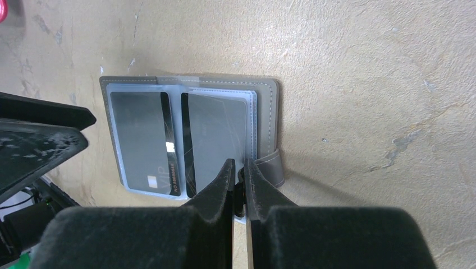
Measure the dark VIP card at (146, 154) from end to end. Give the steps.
Actual span ≈ 8.3 cm
Opposite edges: (138, 92), (151, 191)
Span in pixels = √((151 - 138)² + (191 - 92)²) = 100 px
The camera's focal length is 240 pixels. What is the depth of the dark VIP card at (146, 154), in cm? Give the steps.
Depth = focal length · actual span / span in pixels = 240 · 8.3 / 100 = 19.9 cm
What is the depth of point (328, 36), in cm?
12.0
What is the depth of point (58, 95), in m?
0.311
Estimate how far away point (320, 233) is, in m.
0.032
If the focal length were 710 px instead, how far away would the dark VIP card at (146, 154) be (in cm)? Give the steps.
Depth = focal length · actual span / span in pixels = 710 · 8.3 / 100 = 58.9 cm
